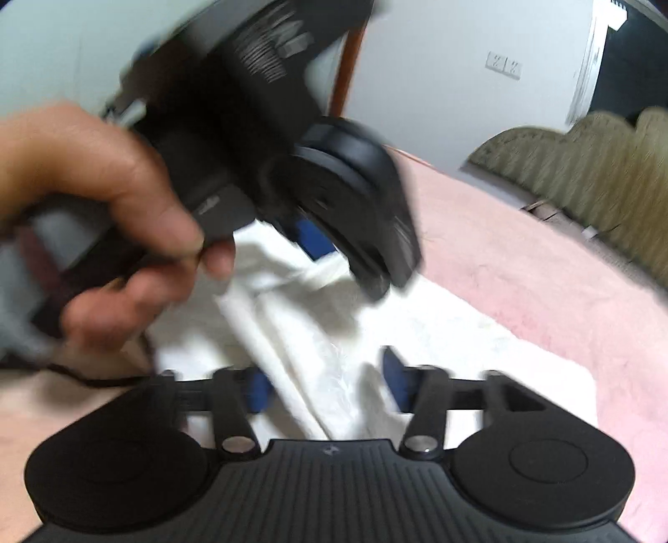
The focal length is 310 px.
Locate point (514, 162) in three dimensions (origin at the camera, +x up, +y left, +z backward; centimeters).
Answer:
(55.0, -81.1, -116.3)

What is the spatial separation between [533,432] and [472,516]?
2.8 cm

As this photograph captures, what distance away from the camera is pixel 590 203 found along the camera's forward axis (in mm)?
1001

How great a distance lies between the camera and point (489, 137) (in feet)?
3.969

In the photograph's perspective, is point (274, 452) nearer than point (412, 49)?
Yes

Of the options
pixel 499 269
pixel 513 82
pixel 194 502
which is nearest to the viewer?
pixel 194 502

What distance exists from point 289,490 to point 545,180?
4.929 ft

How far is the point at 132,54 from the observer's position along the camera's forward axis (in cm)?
57.0

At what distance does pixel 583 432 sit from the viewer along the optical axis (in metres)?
0.050

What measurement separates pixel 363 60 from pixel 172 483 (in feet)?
6.036

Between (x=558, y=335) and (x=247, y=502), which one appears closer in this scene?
(x=247, y=502)

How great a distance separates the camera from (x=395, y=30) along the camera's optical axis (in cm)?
120.0

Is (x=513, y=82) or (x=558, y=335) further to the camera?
(x=513, y=82)

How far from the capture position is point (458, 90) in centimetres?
119.6

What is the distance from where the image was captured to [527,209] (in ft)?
3.751

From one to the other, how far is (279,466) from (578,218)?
1.512 meters

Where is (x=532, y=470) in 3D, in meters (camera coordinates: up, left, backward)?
(-0.038, -0.040, -0.044)

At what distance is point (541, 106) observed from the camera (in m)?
0.999

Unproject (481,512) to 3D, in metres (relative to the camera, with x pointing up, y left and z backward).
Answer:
(-0.041, -0.026, -0.039)

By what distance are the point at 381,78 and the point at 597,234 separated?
1324mm

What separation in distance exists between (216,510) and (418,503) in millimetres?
36

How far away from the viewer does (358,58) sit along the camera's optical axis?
1.380 m

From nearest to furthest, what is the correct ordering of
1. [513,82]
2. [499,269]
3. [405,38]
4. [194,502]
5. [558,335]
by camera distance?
[194,502]
[558,335]
[499,269]
[513,82]
[405,38]
